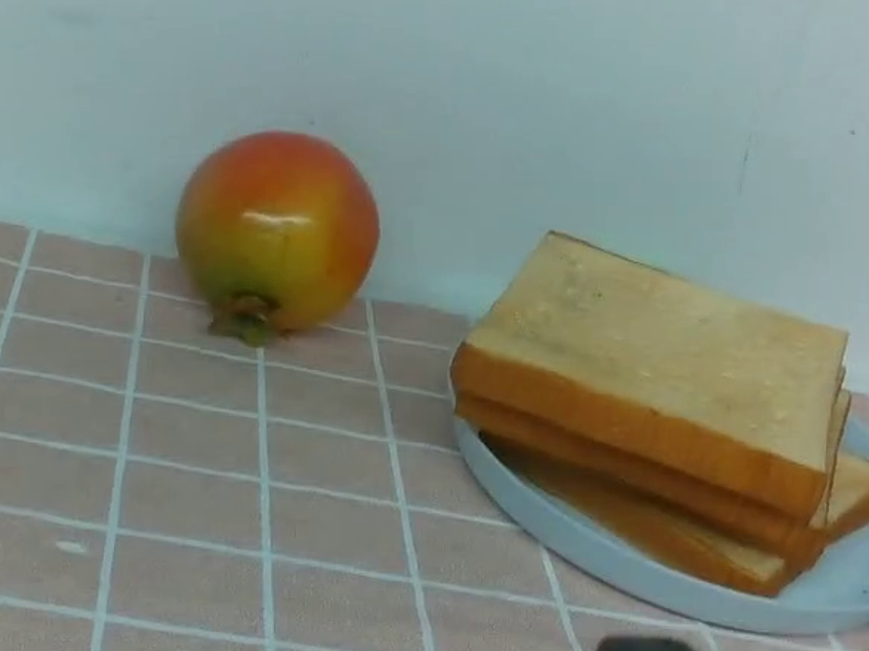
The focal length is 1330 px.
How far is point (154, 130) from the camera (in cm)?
54.5
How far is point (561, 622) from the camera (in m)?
0.418
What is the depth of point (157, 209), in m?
0.565
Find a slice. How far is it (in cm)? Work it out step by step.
Position in the image: (672, 370)
Edges: (494, 305), (829, 428)
Size in pixels = sqrt((829 - 494)**2 + (428 - 305)**2) = 357 px
True size ~ 11.3 cm
Distance from the camera = focal length * true size / size in pixels = 1330 * 11.3 / 357 = 42.1 cm
